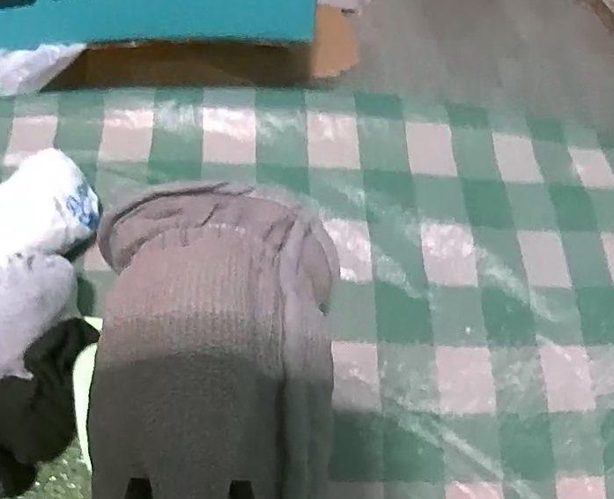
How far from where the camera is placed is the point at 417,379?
0.253 metres

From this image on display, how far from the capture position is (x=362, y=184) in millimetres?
306

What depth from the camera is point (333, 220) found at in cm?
29.4

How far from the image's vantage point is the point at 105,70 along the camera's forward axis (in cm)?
48.1

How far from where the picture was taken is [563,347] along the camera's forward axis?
0.876 ft

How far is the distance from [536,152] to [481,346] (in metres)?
0.145

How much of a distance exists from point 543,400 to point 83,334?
0.221m

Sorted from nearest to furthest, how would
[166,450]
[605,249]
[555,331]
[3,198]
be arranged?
[166,450]
[3,198]
[555,331]
[605,249]

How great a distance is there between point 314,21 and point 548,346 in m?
0.346

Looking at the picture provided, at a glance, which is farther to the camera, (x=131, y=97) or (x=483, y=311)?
(x=131, y=97)

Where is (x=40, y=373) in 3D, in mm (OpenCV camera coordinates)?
(-105, 47, 192)

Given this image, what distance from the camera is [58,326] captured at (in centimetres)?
20.1

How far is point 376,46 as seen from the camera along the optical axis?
1.069 meters

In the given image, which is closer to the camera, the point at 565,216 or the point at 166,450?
the point at 166,450

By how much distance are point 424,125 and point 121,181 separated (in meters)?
0.183

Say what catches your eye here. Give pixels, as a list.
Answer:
- long grey-brown fleece roll (201,338)

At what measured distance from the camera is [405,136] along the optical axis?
322 mm

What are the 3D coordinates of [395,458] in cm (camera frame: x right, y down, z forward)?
(4.2, 9.1, 23.0)
